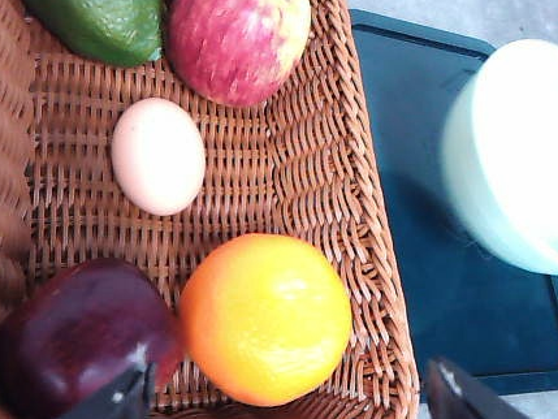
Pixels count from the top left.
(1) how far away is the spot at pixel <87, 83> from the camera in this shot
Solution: Around 0.315 meters.
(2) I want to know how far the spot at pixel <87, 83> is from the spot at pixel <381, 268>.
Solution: Looks like 0.179 meters.
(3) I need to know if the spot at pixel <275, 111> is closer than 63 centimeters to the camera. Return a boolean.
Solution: True
